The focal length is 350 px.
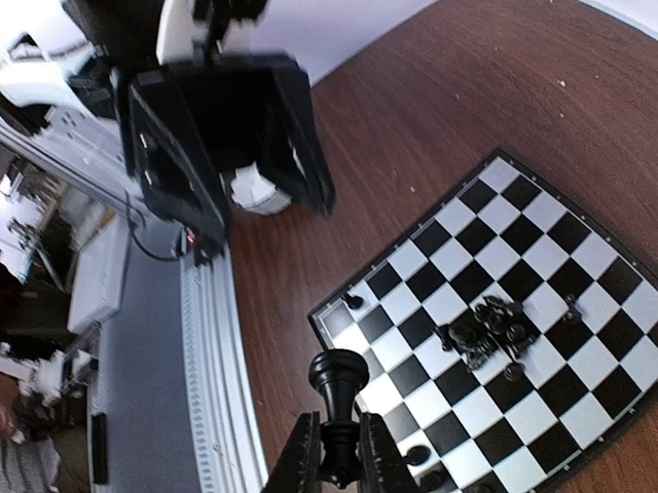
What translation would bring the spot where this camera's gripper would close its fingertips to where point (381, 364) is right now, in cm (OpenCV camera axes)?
(4.3, 5.7, 21.7)

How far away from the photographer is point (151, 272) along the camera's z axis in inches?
26.63

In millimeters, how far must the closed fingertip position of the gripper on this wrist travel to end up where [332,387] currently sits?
13

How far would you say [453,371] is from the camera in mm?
269

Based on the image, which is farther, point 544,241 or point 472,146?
point 472,146

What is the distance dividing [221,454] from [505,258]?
404mm

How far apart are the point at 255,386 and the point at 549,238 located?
0.364m

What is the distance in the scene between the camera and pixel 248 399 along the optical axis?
0.396m

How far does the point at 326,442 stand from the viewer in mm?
83

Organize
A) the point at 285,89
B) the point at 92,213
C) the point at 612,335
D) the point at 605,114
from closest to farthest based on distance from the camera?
1. the point at 285,89
2. the point at 612,335
3. the point at 605,114
4. the point at 92,213

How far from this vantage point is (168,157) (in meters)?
0.150

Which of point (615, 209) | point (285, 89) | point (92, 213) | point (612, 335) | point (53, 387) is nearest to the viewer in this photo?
point (285, 89)

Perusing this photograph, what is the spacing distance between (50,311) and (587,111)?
196.0cm

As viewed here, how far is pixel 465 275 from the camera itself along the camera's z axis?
0.300 m

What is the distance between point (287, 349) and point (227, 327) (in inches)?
4.76

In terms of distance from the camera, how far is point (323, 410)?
0.337 meters

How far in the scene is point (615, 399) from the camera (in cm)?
18.4

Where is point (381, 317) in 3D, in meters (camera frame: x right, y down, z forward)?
(0.046, 0.071, 0.330)

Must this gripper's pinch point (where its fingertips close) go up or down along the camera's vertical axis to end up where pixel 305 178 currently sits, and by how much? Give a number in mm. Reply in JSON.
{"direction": "up", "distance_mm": 83}

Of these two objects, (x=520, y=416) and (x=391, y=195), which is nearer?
(x=520, y=416)

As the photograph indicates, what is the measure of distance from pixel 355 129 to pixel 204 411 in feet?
1.512

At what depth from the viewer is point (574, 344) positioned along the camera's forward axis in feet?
0.724

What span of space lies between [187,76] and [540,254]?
0.951 ft

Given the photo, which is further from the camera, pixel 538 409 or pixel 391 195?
pixel 391 195

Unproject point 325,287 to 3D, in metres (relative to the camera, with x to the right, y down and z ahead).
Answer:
(-0.010, 0.050, 0.405)

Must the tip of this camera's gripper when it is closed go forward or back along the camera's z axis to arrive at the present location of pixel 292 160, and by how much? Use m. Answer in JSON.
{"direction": "forward", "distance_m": 0.087}

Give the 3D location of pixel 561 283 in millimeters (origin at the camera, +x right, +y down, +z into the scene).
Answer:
(188, 33, 246)
